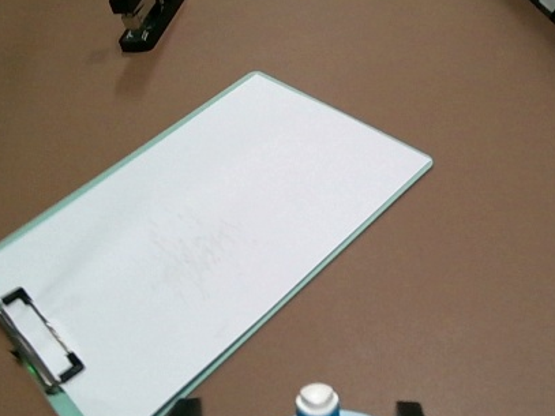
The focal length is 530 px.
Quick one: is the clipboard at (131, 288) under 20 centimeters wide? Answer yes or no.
No
